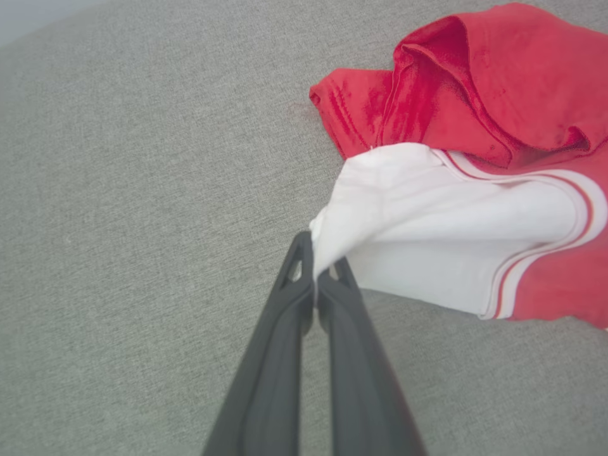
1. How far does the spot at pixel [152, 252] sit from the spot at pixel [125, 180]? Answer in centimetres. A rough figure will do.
The estimated distance from the spot at pixel [152, 252] to the spot at pixel [125, 180] is 6 centimetres.
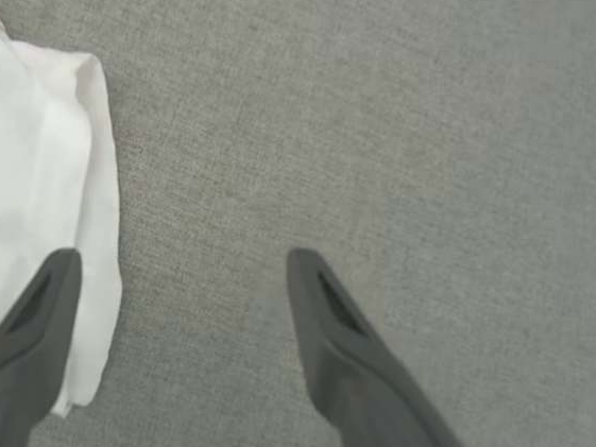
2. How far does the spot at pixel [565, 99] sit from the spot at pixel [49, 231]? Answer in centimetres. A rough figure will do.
The estimated distance from the spot at pixel [565, 99] to the spot at pixel [49, 231] is 25 centimetres.
